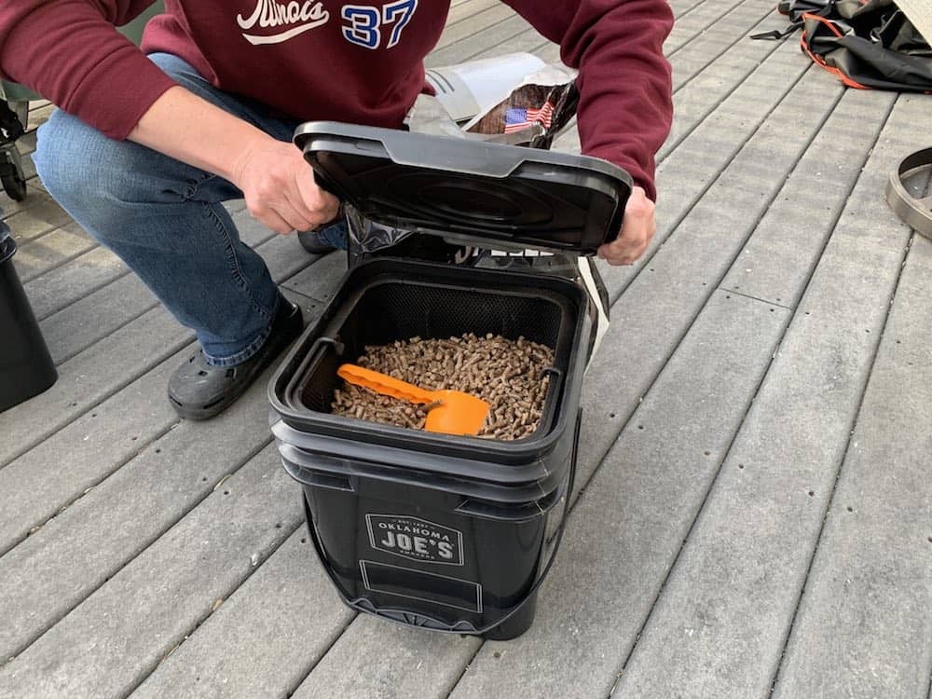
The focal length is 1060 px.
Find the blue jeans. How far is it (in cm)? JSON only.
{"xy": [169, 221], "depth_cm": 118.8}
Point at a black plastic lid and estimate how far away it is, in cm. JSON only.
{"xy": [468, 185], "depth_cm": 90.8}
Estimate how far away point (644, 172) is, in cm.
105.2
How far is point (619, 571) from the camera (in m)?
1.15
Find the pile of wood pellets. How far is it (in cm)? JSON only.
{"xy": [458, 372], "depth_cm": 108.9}
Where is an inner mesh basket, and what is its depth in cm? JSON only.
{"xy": [431, 322], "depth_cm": 113.2}
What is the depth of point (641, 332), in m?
1.47
